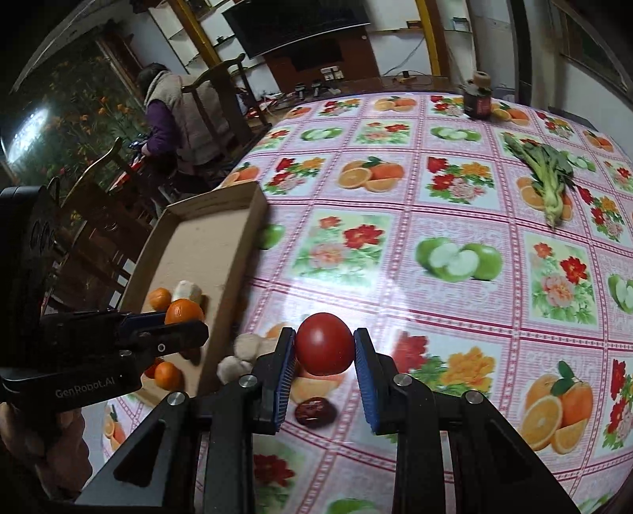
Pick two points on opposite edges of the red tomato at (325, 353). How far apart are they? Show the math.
Actual size ≈ 3.0 cm
Edge pixels: (325, 312), (325, 376)
Apparent size = 376 − 312 = 64 px
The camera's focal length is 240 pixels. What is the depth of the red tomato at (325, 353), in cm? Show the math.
Distance from the camera = focal length × actual size / apparent size = 240 × 3.0 / 64 = 11.2 cm
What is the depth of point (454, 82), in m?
1.372
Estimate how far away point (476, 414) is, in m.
0.052
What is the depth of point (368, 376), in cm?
7.8
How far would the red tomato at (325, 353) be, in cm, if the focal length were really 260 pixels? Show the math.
Distance from the camera = focal length × actual size / apparent size = 260 × 3.0 / 64 = 12.2 cm
